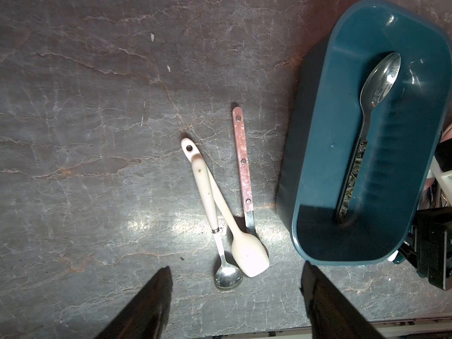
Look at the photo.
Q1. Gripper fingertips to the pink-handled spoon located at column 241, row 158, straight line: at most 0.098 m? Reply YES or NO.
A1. NO

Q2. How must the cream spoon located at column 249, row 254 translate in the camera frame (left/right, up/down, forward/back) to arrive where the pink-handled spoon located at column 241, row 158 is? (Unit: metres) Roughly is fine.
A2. 0.01 to the left / 0.11 up / 0.01 back

